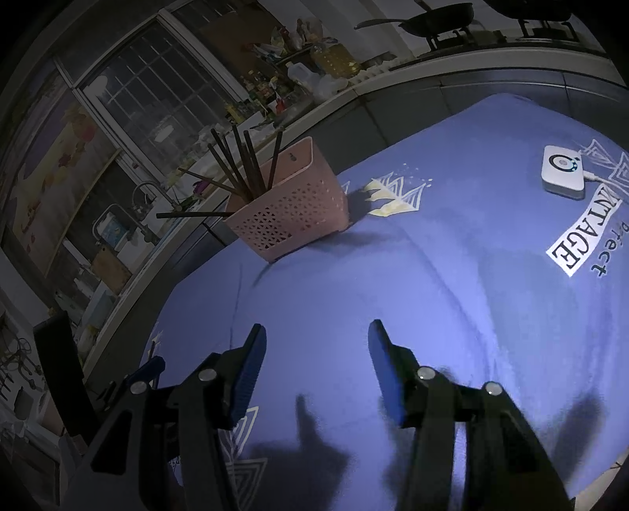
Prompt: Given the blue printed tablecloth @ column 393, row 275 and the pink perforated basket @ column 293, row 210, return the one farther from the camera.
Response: the pink perforated basket

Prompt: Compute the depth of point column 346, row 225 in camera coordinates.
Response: 13.0 inches

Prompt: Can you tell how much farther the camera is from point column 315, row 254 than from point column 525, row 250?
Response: 7.0 inches

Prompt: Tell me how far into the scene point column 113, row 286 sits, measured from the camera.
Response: 39.8 inches

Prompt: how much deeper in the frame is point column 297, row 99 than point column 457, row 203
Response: 29.9 inches

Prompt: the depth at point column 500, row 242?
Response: 6.9 inches

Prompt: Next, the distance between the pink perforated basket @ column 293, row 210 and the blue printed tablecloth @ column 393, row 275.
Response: 6.3 inches

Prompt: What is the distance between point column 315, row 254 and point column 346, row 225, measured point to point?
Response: 2.3 inches

